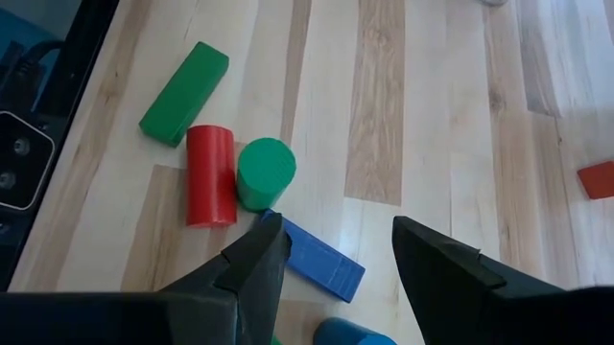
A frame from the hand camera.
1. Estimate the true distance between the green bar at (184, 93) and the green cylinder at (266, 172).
0.094 meters
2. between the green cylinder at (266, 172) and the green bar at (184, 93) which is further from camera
the green bar
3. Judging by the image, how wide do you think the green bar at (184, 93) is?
0.026 meters
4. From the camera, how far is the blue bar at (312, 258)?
0.195 meters
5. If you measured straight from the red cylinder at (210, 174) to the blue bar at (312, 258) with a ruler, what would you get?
0.080 meters
